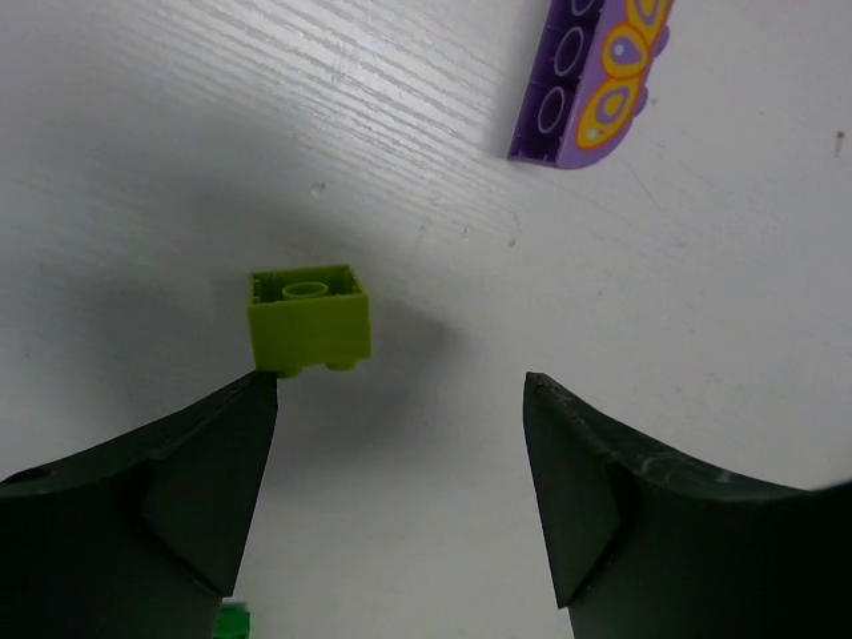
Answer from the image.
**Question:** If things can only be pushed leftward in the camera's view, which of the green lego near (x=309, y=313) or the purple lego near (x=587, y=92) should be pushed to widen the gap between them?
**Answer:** the green lego

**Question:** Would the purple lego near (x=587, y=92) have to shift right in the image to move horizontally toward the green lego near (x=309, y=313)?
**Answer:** no

